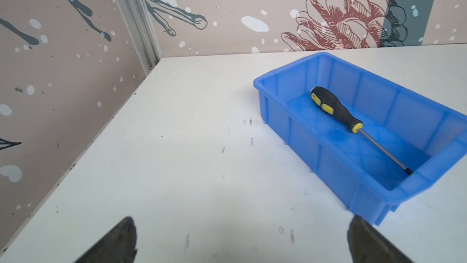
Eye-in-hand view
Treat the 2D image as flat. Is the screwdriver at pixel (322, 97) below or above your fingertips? The screwdriver at pixel (322, 97) appears above the fingertips in the 2D image.
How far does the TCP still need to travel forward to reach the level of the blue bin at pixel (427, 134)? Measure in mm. In the gripper's forward direction, the gap from the tips to the blue bin at pixel (427, 134) measures 129 mm.
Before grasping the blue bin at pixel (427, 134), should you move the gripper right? yes
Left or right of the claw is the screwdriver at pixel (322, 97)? To center on the screwdriver at pixel (322, 97), the arm must translate right.
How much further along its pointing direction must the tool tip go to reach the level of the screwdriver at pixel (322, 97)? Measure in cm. The forward offset of the screwdriver at pixel (322, 97) from the gripper's fingertips along the gripper's axis is 20.9 cm.
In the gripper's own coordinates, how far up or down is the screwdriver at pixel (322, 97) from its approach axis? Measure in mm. The TCP, moving up or down in the gripper frame to center on the screwdriver at pixel (322, 97), needs to go 38 mm down.
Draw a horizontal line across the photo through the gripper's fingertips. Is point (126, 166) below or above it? Point (126, 166) appears above the gripper's fingertips in the photo.
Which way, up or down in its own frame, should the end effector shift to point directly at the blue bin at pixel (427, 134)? In gripper coordinates, pointing straight at the blue bin at pixel (427, 134) requires the gripper to move down.
